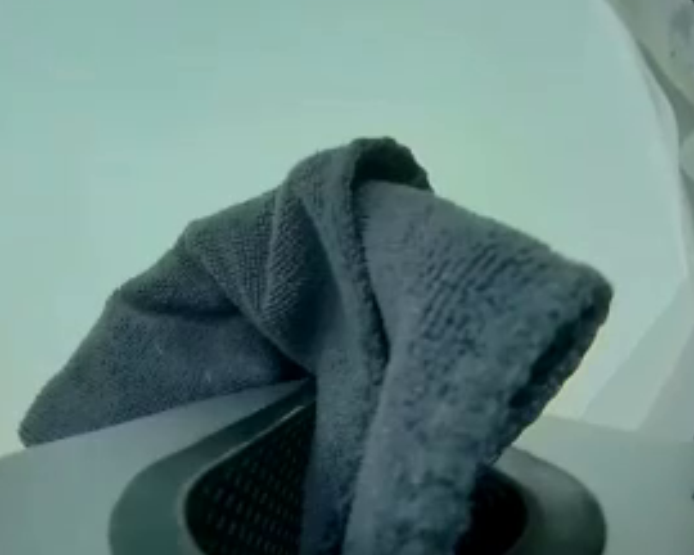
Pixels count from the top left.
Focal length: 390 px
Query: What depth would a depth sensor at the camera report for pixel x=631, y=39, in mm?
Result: 281 mm
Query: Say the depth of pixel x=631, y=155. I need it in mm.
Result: 279 mm
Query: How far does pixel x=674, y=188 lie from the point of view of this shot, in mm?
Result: 306 mm
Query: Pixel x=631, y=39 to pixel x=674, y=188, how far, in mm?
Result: 153 mm
